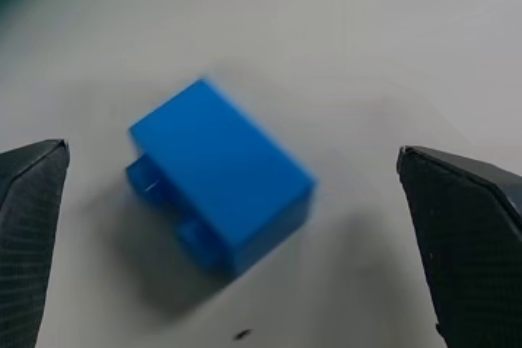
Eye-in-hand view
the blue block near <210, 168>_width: 2 centimetres
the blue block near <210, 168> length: 3 centimetres
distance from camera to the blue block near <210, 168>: 10 centimetres
